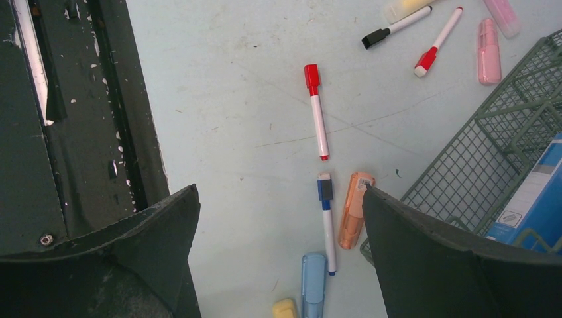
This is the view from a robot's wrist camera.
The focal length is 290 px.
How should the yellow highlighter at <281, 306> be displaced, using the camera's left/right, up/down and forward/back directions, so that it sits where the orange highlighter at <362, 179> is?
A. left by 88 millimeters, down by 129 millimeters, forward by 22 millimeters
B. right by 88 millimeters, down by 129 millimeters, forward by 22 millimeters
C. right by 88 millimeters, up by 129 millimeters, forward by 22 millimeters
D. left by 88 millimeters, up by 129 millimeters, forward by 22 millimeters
C.
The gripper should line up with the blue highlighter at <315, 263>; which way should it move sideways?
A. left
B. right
B.
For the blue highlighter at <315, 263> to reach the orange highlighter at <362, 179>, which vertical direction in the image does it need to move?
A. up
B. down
A.
